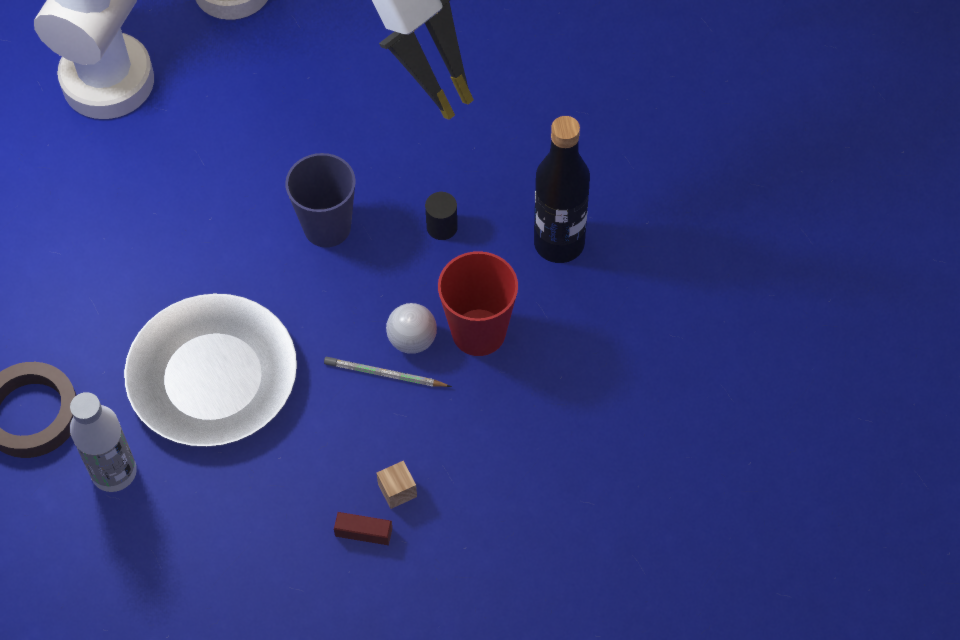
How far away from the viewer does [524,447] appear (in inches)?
80.04

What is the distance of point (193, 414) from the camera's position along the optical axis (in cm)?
205.2

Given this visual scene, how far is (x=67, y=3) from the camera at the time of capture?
82.36 inches

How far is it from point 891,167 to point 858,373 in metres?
0.285

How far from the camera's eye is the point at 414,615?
1940 mm

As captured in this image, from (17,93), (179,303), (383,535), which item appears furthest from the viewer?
(17,93)

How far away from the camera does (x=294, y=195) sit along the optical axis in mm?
2118

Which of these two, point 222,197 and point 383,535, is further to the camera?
point 222,197

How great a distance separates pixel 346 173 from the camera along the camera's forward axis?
6.927 ft

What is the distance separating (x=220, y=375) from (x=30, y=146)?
1.323 feet

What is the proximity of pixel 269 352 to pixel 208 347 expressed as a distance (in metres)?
0.071

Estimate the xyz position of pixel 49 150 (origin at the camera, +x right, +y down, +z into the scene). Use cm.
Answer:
(-52.0, -20.5, 223.0)

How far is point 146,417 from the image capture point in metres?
2.031

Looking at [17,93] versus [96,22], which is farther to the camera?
[17,93]

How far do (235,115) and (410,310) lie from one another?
0.381 m

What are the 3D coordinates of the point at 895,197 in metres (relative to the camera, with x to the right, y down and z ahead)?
(0.492, -0.145, 2.187)

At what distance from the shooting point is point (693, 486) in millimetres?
2009

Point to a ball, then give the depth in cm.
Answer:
[411, 328], 204.6 cm
